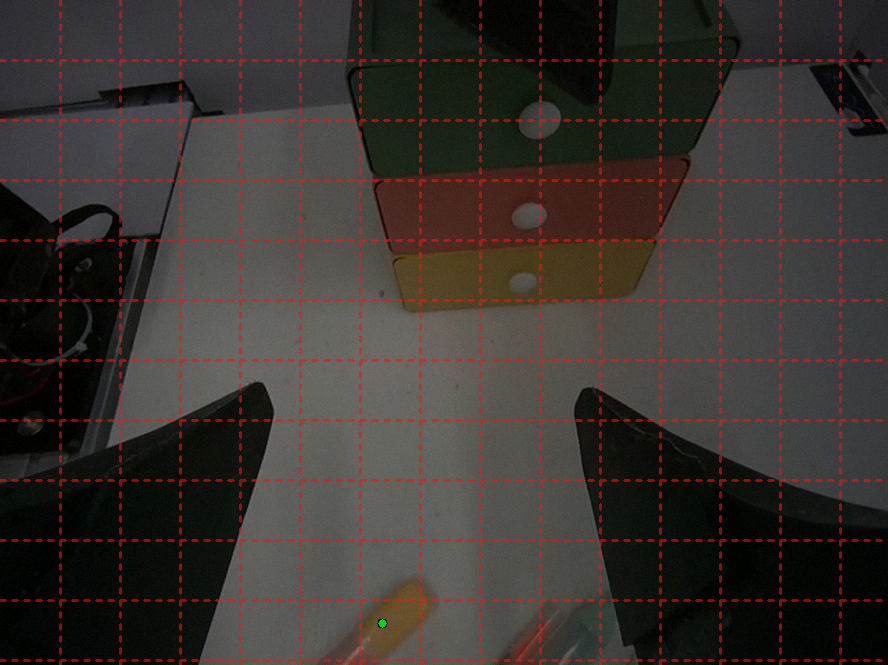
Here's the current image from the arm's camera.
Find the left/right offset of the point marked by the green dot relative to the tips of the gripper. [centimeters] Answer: 3.1 centimetres to the left
